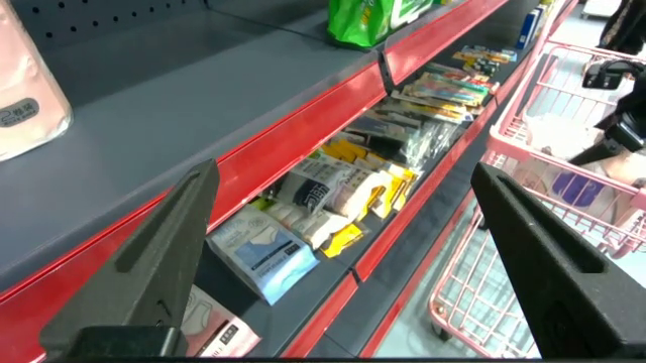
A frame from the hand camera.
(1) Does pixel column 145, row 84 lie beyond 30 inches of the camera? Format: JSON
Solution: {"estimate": false}
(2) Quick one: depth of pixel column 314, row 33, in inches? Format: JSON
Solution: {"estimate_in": 16.0}
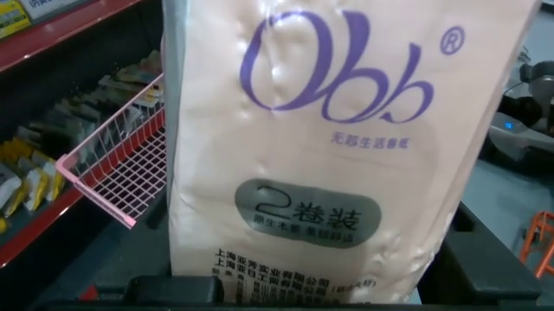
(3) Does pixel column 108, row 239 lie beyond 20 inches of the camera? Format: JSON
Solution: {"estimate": true}
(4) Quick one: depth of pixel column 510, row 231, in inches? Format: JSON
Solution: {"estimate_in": 50.6}
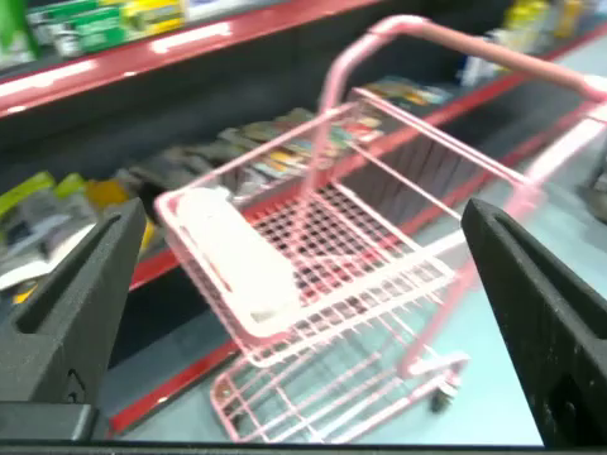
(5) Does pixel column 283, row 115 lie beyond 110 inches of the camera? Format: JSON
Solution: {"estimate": false}
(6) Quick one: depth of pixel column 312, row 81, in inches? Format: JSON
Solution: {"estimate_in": 48.2}
